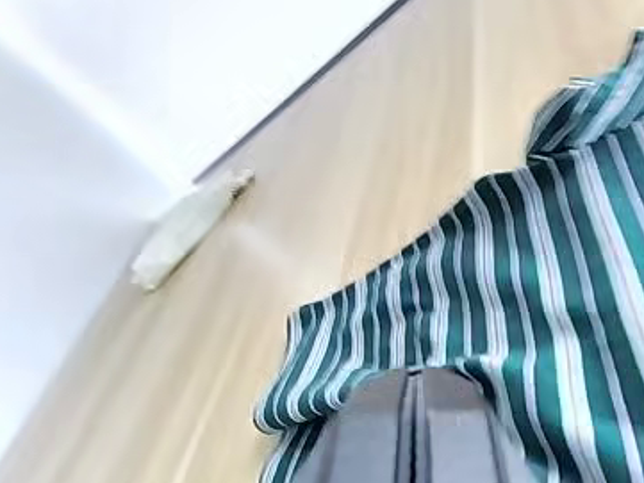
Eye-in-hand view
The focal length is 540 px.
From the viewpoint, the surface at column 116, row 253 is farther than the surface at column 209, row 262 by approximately 26.5 cm.
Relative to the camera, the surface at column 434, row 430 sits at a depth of 6.9 cm.
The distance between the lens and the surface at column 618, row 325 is 19.7 cm.
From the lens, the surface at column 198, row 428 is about 41.9 cm away.
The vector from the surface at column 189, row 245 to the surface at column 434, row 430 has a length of 73.1 cm.
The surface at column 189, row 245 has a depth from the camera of 77.5 cm.
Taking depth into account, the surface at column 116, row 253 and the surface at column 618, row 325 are 87.4 cm apart.
